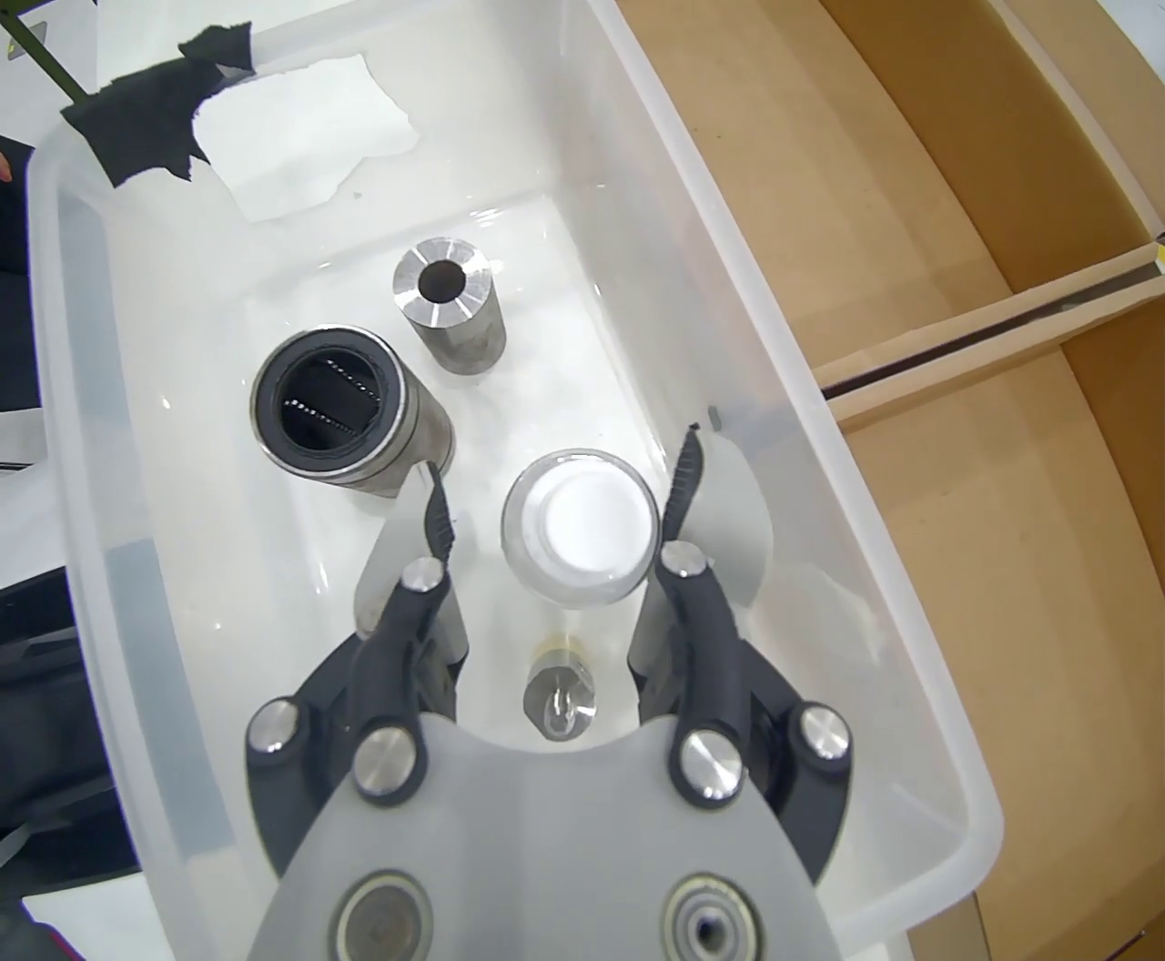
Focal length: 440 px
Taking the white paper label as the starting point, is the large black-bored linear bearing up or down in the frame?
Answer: down
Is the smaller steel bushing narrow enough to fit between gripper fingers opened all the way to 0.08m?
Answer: yep
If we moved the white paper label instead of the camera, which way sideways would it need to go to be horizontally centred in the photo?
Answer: right
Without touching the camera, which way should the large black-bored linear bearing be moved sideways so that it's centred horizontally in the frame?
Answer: right
